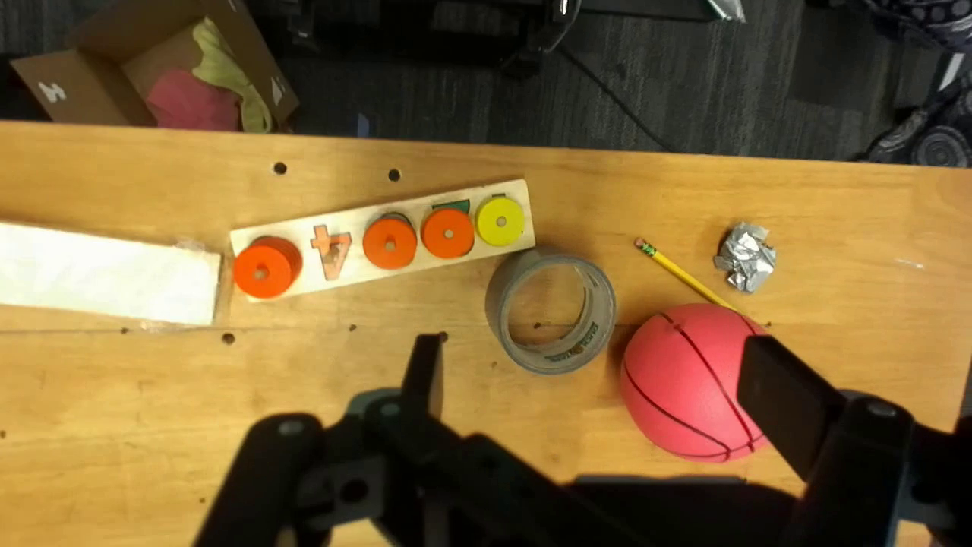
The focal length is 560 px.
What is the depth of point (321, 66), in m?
1.205
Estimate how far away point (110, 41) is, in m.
1.012
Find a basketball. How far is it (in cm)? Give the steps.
Position in the image: (687, 381)
Opposite edges: (691, 304), (695, 460)
Size in the image = sqrt((695 - 691)^2 + (460 - 304)^2) = 156 px
Real size ≈ 11.0 cm
Depth = focal length * real size / size in the image = 560 * 11.0 / 156 = 39.5 cm
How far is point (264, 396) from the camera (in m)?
0.426
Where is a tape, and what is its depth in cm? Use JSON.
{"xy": [601, 327], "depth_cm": 41.9}
